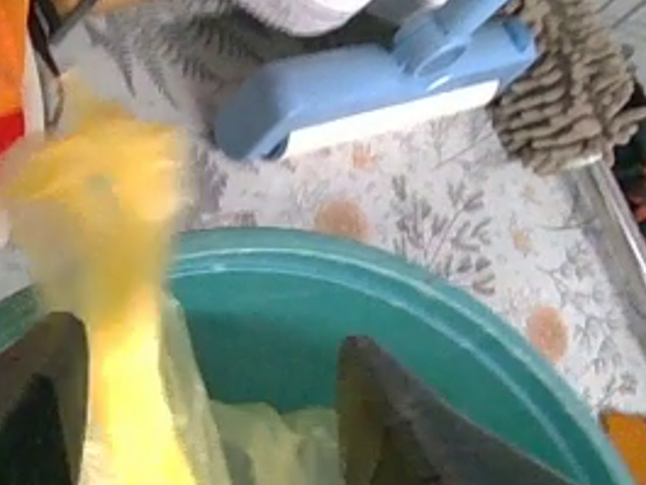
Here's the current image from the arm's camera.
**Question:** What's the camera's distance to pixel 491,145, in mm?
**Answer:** The camera is 703 mm from pixel 491,145.

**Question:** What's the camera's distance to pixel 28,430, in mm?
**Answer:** The camera is 105 mm from pixel 28,430.

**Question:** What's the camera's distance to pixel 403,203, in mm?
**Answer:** The camera is 634 mm from pixel 403,203.

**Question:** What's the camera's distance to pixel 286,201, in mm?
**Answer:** The camera is 572 mm from pixel 286,201.

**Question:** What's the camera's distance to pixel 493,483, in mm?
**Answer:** The camera is 89 mm from pixel 493,483.

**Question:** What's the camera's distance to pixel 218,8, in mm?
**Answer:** The camera is 574 mm from pixel 218,8.

